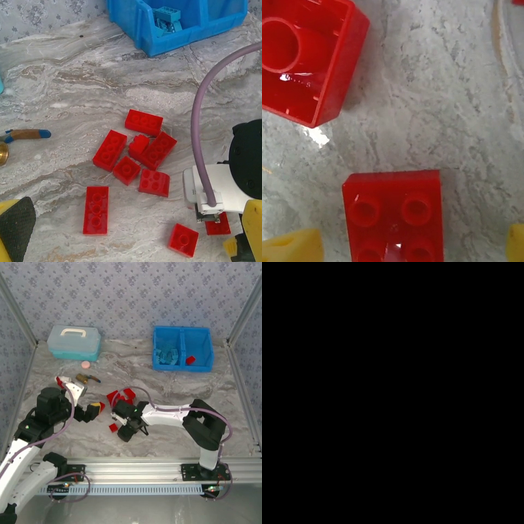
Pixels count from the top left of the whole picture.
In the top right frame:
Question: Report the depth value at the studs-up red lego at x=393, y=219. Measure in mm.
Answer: about 86 mm

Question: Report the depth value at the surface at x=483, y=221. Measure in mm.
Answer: about 93 mm

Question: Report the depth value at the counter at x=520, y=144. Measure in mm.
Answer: about 86 mm

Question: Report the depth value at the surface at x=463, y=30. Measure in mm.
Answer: about 82 mm

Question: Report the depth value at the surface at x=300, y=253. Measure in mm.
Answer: about 79 mm

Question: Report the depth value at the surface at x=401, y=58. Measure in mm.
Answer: about 85 mm

